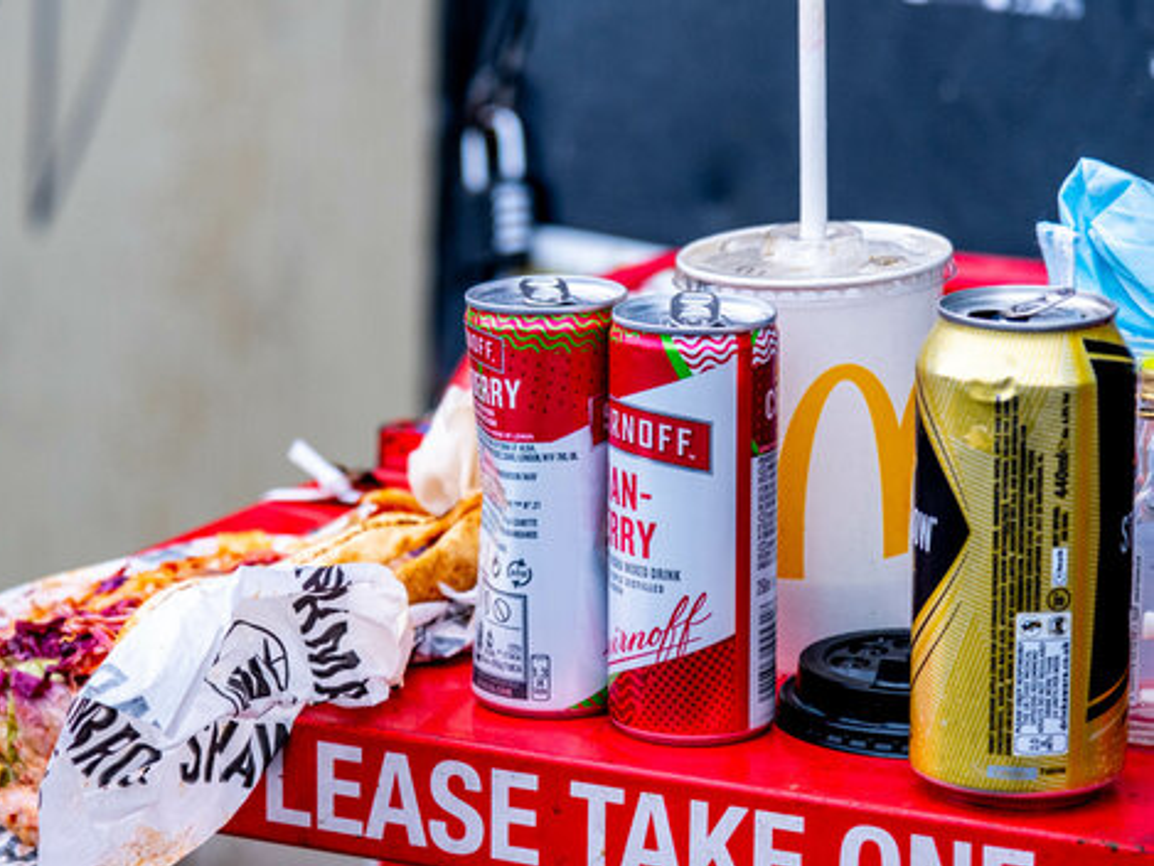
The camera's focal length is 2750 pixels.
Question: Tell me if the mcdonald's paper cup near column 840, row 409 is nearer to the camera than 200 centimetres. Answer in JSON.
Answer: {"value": true}

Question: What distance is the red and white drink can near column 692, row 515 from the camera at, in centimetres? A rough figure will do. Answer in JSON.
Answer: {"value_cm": 85}

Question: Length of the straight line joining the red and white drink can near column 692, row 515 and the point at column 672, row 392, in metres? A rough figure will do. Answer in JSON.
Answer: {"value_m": 0.04}

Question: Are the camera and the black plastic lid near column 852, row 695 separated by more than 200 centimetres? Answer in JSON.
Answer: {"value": false}

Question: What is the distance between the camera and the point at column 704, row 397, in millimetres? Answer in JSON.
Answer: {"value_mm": 844}

